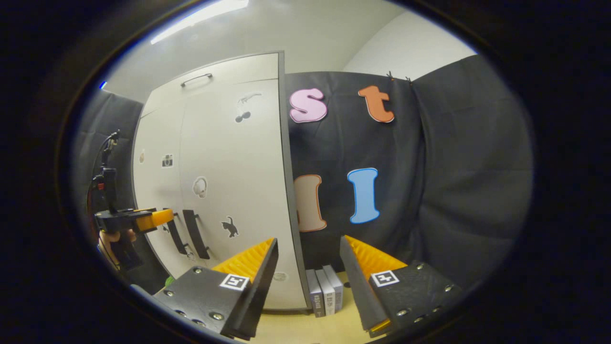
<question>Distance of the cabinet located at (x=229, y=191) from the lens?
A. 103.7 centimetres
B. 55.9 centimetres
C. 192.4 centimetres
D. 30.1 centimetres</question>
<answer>D</answer>
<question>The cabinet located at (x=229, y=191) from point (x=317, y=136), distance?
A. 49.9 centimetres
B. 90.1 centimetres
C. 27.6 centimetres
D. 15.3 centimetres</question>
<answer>A</answer>
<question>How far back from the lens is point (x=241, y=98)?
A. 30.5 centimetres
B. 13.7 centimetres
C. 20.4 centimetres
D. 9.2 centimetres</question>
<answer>A</answer>
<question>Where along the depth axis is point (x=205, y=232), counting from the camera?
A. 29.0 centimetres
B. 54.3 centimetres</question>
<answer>A</answer>
